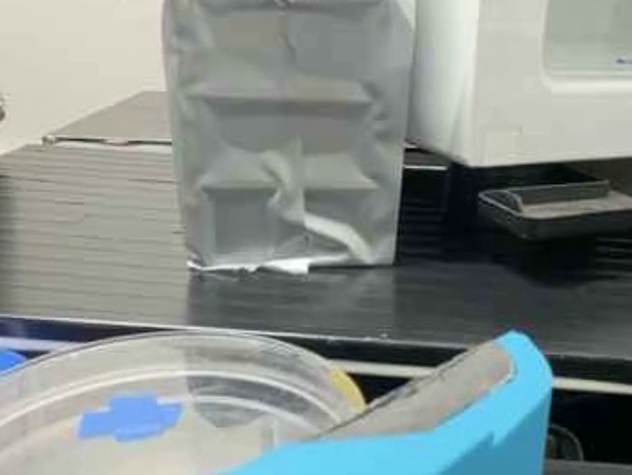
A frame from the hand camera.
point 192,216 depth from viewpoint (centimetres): 32.7
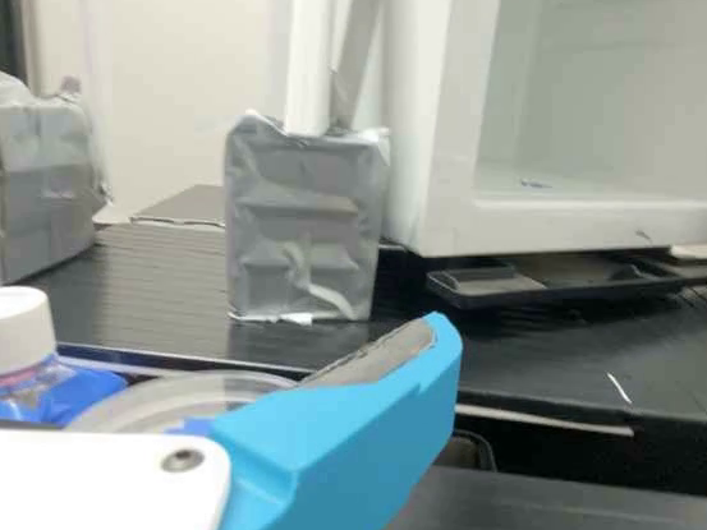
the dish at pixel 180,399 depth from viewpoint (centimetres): 21.1
